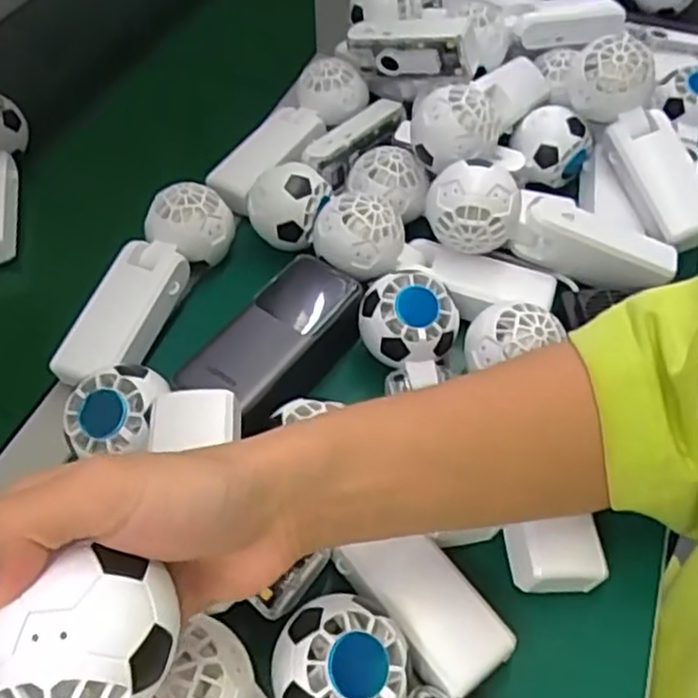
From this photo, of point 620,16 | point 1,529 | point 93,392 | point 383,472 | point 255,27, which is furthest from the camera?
point 255,27

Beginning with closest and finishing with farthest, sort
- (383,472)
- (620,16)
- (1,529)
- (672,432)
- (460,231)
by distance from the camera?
(1,529), (383,472), (672,432), (460,231), (620,16)

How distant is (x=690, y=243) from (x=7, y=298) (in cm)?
50.6

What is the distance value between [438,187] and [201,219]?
0.166 metres

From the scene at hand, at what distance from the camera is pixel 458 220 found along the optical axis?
45.0 centimetres

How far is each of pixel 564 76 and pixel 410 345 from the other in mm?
308

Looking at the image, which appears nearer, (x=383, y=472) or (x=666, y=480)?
(x=383, y=472)

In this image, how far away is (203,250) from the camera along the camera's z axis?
48.8cm

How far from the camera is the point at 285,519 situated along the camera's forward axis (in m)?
0.260

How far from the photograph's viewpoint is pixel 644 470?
13.13 inches

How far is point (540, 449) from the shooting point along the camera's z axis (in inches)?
12.46

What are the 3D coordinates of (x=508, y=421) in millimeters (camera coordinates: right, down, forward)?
(72, 32, 312)

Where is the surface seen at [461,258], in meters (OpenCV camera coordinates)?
(0.078, -0.064, 0.482)

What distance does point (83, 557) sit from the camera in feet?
0.723

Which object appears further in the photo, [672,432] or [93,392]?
[93,392]

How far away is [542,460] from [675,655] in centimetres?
13.7

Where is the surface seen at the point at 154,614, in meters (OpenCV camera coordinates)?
(-0.062, 0.084, 0.224)

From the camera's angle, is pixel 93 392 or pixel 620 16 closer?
pixel 93 392

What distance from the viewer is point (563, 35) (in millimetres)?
580

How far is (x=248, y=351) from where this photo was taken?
0.416 metres

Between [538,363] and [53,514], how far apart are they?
0.760 feet

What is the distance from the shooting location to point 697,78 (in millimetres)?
565

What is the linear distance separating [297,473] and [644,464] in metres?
0.176
